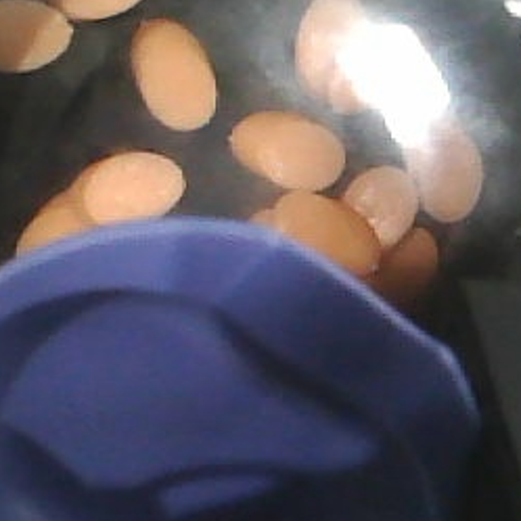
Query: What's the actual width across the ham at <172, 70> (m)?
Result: Approximately 0.018 m
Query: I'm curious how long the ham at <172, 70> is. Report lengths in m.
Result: Approximately 0.027 m
